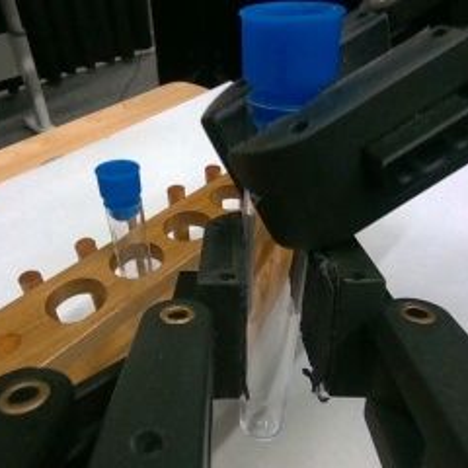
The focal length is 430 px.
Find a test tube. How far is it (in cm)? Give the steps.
Pixel: (117, 172)
Edge pixels: (109, 221), (143, 216)
Size in the image = √((143 - 109)² + (221 - 216)²) = 34 px
Actual size ≈ 1.3 cm
Distance from the camera = focal length × actual size / size in the image = 430 × 1.3 / 34 = 16.4 cm
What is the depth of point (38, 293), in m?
0.163
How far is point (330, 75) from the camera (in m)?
0.062
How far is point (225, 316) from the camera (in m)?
0.078
